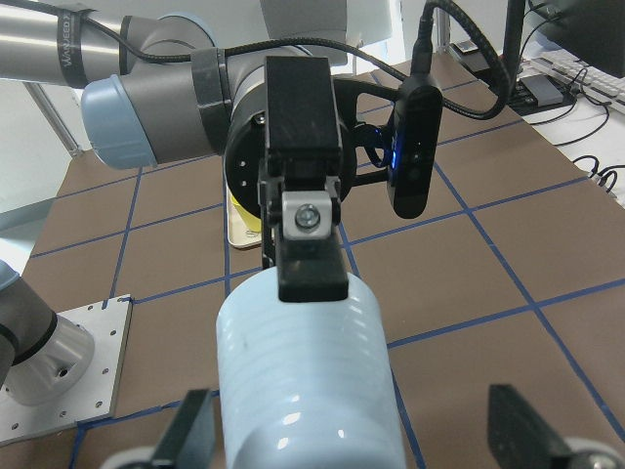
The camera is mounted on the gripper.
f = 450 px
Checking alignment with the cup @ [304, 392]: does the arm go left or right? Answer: Left
